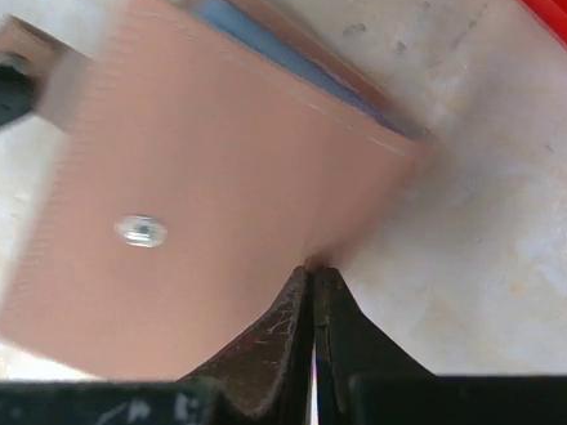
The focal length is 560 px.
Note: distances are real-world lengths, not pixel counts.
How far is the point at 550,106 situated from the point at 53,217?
0.124 m

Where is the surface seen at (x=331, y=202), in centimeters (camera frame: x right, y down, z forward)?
(1.2, -0.2, 13.7)

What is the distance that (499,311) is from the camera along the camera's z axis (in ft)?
0.483

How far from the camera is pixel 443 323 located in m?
0.154

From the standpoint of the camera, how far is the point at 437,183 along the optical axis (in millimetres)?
145

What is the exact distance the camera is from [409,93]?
0.142 metres

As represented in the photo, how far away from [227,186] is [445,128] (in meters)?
0.058

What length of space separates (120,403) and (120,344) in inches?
5.12

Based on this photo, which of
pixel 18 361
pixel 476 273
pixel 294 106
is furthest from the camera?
pixel 18 361

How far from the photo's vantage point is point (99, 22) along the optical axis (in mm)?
172

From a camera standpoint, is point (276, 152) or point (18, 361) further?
point (18, 361)

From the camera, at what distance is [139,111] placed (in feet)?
0.413

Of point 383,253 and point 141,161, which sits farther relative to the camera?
point 383,253

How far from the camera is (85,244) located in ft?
0.468

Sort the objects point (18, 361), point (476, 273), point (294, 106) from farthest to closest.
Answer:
1. point (18, 361)
2. point (476, 273)
3. point (294, 106)

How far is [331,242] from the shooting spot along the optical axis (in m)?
0.143

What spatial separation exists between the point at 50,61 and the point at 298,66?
63 millimetres

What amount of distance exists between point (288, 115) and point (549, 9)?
0.058 m

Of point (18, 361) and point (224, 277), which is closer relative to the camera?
point (224, 277)

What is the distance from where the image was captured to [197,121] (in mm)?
127

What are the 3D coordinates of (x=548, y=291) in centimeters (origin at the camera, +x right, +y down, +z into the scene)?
(7.0, 2.1, 14.1)

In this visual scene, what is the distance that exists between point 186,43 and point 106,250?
0.186 feet

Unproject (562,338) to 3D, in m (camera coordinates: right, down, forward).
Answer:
(0.074, 0.034, 0.143)
